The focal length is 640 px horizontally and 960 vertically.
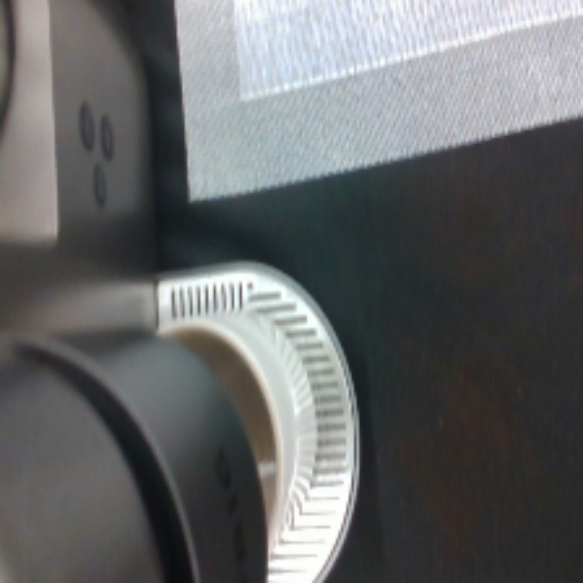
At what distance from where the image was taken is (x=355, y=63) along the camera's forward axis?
16.59 inches

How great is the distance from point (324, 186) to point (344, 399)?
9.6 centimetres

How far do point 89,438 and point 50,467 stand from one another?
13 millimetres

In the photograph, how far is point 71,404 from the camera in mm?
154

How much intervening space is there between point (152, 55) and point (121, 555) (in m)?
0.336

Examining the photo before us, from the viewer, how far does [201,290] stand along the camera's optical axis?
0.413 m

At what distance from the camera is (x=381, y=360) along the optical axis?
41.3 cm

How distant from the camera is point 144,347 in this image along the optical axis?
0.202m

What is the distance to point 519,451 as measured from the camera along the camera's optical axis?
398 millimetres

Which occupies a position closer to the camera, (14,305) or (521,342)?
(14,305)

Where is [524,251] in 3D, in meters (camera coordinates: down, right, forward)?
(-0.017, 0.139, 0.400)

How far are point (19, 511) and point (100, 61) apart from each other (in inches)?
10.46

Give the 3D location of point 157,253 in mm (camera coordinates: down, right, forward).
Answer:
(-17, -96, 429)

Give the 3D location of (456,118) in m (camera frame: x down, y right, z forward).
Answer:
(-0.074, 0.099, 0.409)

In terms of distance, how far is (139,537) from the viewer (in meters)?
0.153

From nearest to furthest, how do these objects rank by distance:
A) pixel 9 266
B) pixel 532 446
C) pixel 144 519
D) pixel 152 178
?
1. pixel 144 519
2. pixel 9 266
3. pixel 532 446
4. pixel 152 178

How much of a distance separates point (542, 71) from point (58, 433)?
34.6 centimetres

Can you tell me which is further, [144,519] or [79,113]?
[79,113]

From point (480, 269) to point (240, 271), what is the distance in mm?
152

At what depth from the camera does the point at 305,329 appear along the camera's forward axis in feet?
1.309

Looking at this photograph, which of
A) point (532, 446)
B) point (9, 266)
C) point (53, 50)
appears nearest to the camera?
point (9, 266)

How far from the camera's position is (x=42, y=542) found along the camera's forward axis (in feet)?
0.439

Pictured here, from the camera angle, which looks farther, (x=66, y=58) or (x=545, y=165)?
(x=545, y=165)
